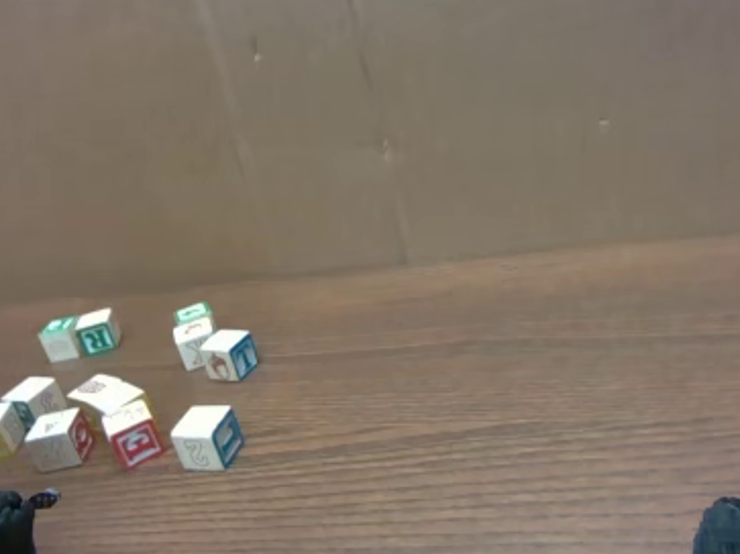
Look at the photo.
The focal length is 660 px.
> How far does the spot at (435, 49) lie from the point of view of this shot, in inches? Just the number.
22.2
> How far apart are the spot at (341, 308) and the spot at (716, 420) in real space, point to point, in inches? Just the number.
12.8
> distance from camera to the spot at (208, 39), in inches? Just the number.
24.1
